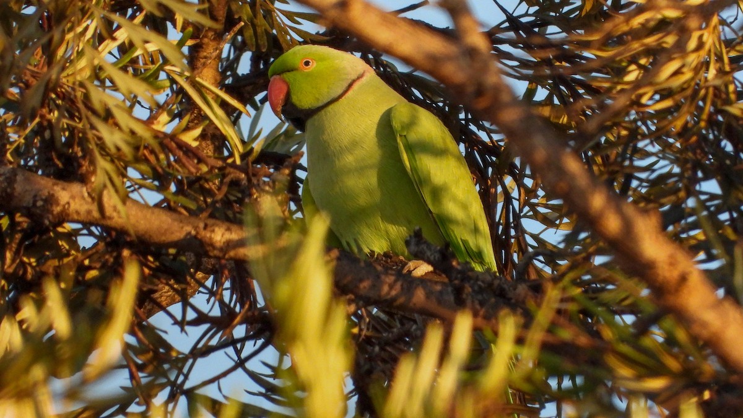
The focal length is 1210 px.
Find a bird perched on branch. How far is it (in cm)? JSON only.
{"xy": [378, 159], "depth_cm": 59.6}
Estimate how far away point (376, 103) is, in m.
0.611
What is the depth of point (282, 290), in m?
0.323
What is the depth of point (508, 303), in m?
0.400
